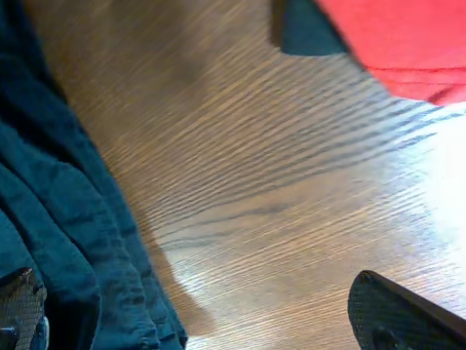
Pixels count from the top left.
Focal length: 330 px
The lateral offset of the dark cloth seen at (x=311, y=27) from the gripper fingertips is 0.044 metres right.
Looking through the wrist camera, the vertical separation between the gripper's forward line and the dark cloth seen at (x=311, y=27) is 0.066 metres up.
Depth-wise, along the approach, the dark cloth seen at (x=311, y=27) lies in front of the fingers by 0.066 metres.
